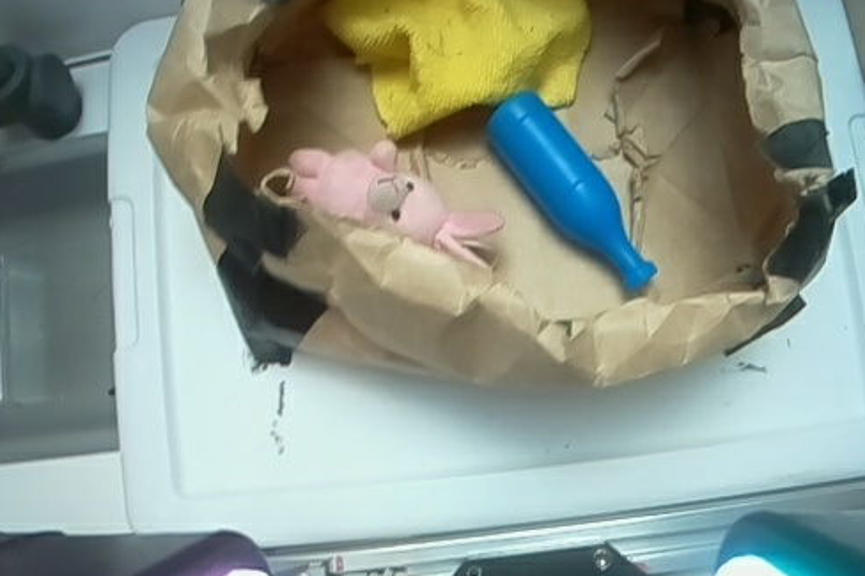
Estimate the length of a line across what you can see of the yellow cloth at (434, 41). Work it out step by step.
Real size: about 12.1 cm
Edge pixels: (348, 47), (589, 32)
Size in pixels = sqrt((589 - 348)^2 + (47 - 32)^2) = 241 px
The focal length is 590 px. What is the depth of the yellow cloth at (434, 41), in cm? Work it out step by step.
Distance = focal length * real size / size in pixels = 590 * 12.1 / 241 = 29.6 cm
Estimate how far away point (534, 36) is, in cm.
27.5
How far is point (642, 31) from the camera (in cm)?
30.2
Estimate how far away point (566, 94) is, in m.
0.30
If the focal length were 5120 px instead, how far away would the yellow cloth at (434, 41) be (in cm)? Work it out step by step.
Distance = focal length * real size / size in pixels = 5120 * 12.1 / 241 = 257.1 cm
